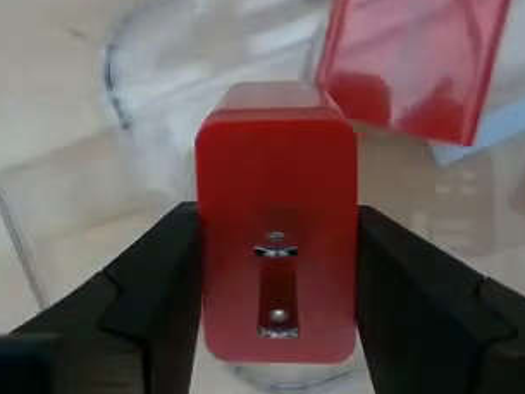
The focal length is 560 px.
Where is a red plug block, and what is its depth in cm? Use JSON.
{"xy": [274, 140], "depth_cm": 9.4}
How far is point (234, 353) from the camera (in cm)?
10.2
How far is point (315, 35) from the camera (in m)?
0.182
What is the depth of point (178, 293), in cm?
7.6
